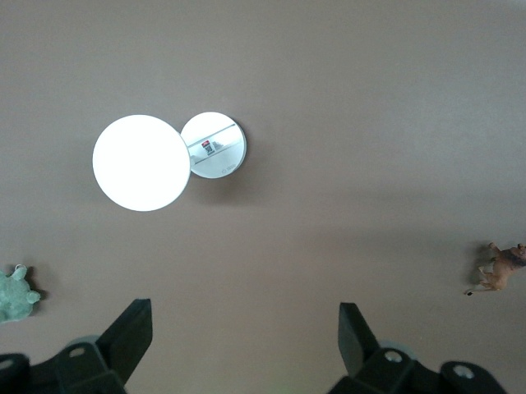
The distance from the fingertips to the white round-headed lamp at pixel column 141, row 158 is 29 cm.
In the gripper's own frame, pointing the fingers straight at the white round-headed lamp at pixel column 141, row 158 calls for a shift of 14 cm to the left and 9 cm up.
